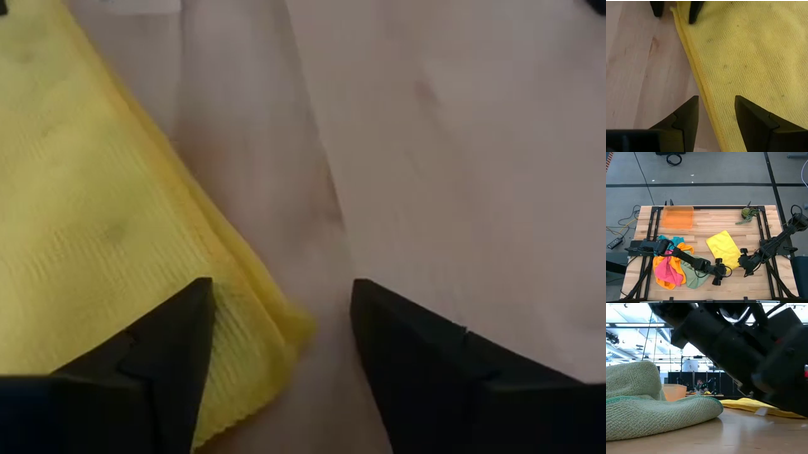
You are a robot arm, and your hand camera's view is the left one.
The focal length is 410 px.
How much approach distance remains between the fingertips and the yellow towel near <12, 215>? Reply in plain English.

The yellow towel near <12, 215>: 1.7 centimeters.

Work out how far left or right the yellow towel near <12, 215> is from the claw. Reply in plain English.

Looks like 8.1 centimeters to the left.

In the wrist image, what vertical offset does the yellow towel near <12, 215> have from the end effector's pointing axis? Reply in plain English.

Nudge it 1.9 centimeters up.

